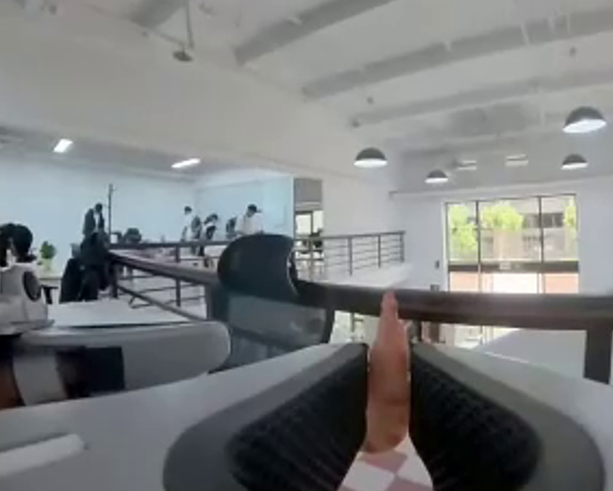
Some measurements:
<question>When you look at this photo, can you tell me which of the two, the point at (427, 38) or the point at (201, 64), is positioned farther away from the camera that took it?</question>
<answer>The point at (201, 64).</answer>
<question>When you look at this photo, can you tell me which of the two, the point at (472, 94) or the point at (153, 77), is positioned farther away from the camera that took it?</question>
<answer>The point at (472, 94).</answer>
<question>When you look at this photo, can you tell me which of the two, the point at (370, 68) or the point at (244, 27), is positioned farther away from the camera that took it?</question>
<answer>The point at (370, 68).</answer>
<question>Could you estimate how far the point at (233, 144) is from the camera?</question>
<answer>4.56 meters.</answer>
